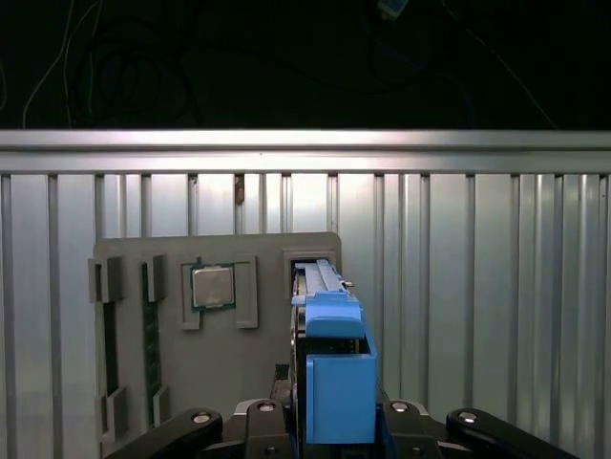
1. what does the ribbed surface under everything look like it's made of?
It looks like aluminium or a similar bare metal.
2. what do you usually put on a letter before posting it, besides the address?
a stamp
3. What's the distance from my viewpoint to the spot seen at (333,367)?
108 millimeters.
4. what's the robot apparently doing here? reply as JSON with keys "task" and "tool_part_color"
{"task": "handling computer parts at a fixture", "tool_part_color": "blue"}
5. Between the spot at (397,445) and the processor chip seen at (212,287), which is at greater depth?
The processor chip seen at (212,287).
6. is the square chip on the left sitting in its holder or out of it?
sitting in its holder
